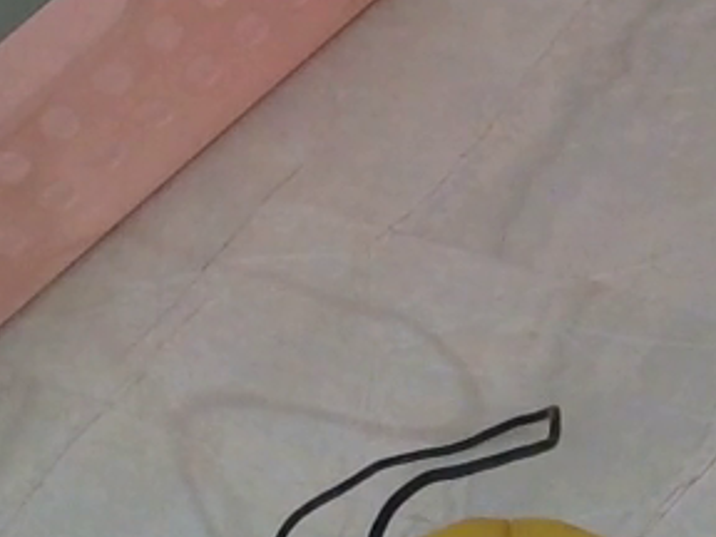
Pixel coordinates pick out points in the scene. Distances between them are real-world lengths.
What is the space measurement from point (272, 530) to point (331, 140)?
90 millimetres

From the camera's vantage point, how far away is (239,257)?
0.234 m

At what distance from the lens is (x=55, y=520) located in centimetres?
22.8

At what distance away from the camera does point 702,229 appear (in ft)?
0.605

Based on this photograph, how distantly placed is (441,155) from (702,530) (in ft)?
0.324

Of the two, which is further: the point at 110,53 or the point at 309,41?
the point at 309,41

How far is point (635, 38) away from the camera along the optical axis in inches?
8.22

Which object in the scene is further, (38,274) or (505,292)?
(38,274)

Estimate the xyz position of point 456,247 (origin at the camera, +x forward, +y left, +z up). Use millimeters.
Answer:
(209, -21, 5)

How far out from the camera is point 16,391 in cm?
24.9

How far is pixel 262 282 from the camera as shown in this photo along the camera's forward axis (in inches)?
9.00

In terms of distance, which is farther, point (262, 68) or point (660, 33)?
point (262, 68)

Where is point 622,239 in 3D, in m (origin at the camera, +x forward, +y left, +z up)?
(0.191, -0.053, 0.006)

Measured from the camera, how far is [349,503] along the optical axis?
19.7 cm

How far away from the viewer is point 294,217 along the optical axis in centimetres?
23.2

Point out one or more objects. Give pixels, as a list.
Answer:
- thin black strand (421, 481)

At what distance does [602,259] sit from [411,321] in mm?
42

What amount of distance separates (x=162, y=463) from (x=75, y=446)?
0.025m
